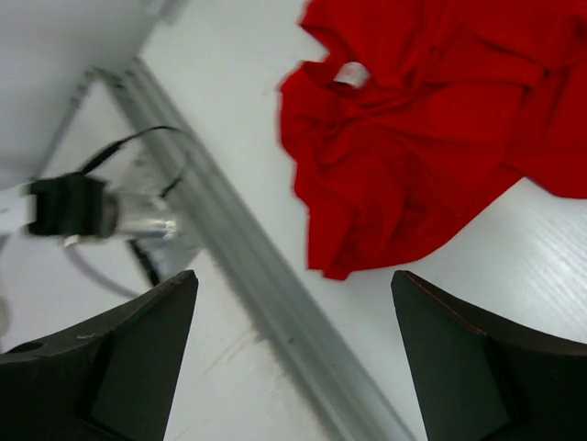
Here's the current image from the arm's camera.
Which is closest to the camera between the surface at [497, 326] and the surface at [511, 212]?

the surface at [497, 326]

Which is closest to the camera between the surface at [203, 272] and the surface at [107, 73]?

the surface at [203, 272]

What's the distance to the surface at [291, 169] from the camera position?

42.6 cm

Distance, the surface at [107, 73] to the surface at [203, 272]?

43.4 cm

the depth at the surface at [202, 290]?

47.9 cm

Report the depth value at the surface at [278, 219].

43.2 cm

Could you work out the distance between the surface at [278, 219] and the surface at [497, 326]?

35.5 cm

